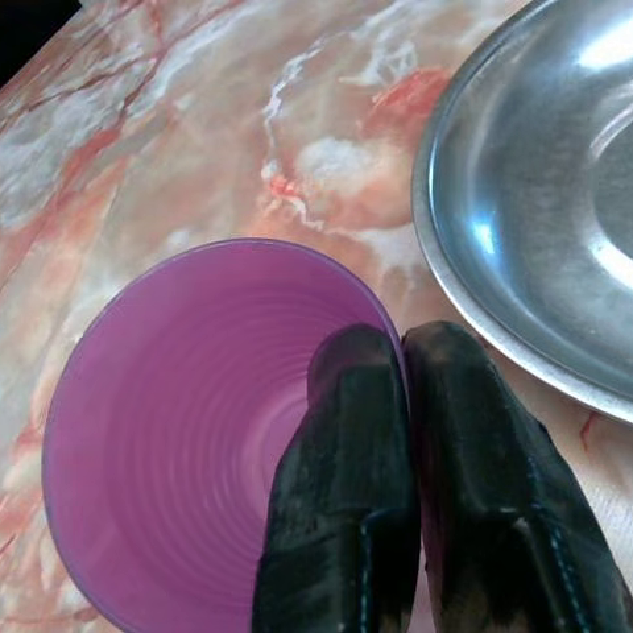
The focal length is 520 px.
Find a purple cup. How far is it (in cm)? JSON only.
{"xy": [198, 422], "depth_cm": 15.0}
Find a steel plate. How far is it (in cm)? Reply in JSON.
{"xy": [600, 197], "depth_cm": 18.2}
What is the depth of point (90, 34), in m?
0.597
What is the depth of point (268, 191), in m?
0.279
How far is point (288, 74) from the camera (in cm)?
33.7
